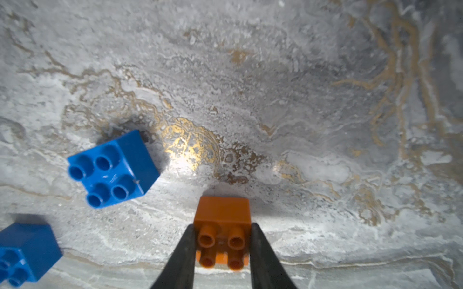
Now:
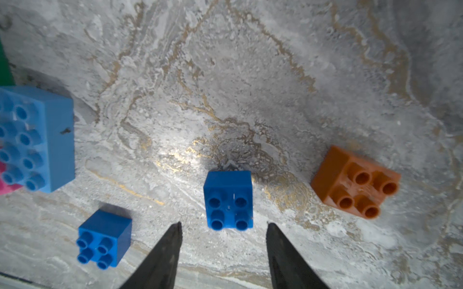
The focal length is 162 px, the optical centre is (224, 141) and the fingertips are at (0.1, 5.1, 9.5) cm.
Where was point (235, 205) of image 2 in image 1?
[100, 169]
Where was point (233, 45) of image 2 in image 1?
out of view
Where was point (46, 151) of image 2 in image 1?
out of view
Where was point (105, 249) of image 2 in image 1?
[6, 263]
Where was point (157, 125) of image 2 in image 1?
[19, 106]
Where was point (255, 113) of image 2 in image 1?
[109, 53]
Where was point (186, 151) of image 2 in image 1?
[61, 127]
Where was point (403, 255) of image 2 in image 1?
[364, 185]
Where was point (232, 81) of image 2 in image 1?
[65, 22]
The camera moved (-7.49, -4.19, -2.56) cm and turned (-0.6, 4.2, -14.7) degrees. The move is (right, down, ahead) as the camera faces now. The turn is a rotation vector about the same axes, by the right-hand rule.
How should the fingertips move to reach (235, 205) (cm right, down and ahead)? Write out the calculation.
Same point in image 1: (100, 169)
Lens distortion: small
Corrected for the turn = (100, 169) rotated by (0.6, -4.2, 14.7) degrees = (77, 133)
Shift in x = 77 - 235 = -158 px
Pixels from centre = 77 - 224 = -147 px
Depth = (focal length * move right - pixels from centre * move ahead) / shift = (162 * (-7.49) - (-147) * (-2.56)) / (-158) = (-1213.38 - 376.32) / (-158) = -1589.7 / (-158) = 10.1 cm
Right of the camera ~ 0.7 cm
Down from the camera ~ 3.7 cm
Offset = (right, down, depth) - fingertips = (0.7, 3.7, 10.1) - (0.1, 5.1, 9.5) = (0.6, -1.4, 0.6) cm
Between the fingers? maybe
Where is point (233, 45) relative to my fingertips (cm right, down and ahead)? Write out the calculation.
Same point in image 1: out of view, so can't triangulate
Depth by eye ~ 9.7 cm
Right of the camera ~ 0.5 cm
Down from the camera ~ -5.4 cm
Offset = (right, down, depth) - fingertips = (0.5, -5.4, 9.7) - (0.1, 5.1, 9.5) = (0.4, -10.5, 0.2) cm
Between the fingers? no
